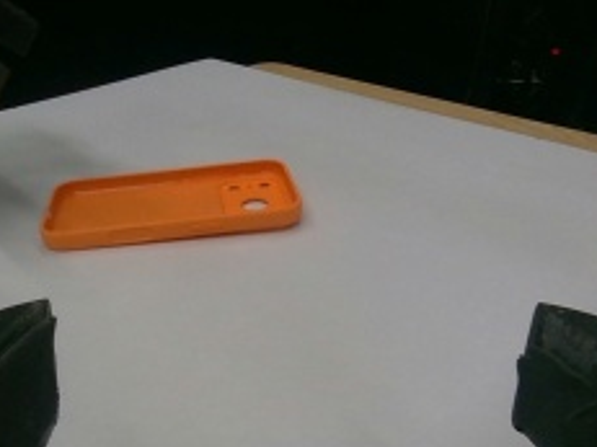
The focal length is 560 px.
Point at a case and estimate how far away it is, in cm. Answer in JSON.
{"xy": [169, 202], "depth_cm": 36.2}
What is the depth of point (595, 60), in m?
1.63
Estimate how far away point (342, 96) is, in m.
0.54
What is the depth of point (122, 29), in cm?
122.5
